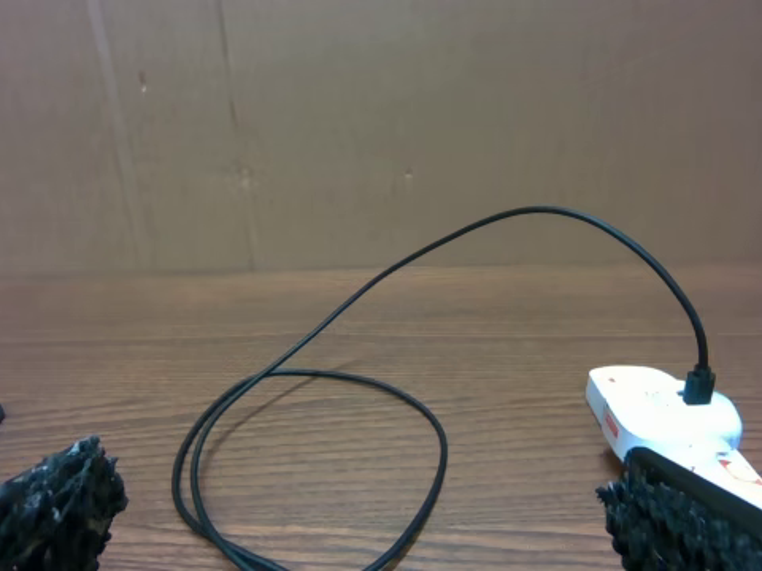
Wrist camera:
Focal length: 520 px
Seen from the wrist camera, the socket at pixel <656, 408> is offset from the fingertips by 0.16 m to the right.
Looking down the gripper's axis, the fingertips are behind the socket at pixel <656, 408> by 0.17 m.
